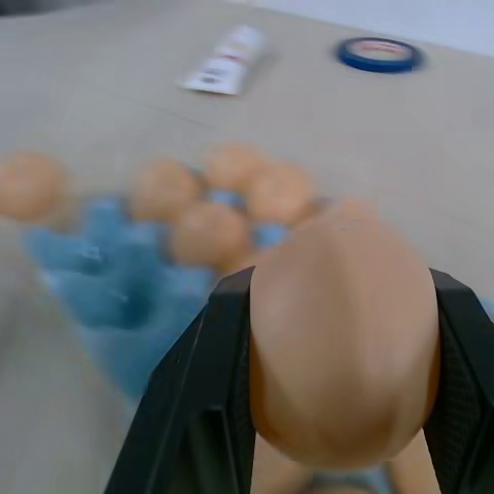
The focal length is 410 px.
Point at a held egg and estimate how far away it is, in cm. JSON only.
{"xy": [344, 340], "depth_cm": 6.4}
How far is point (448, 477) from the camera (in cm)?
6.7
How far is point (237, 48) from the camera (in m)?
0.484
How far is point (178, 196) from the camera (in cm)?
23.3
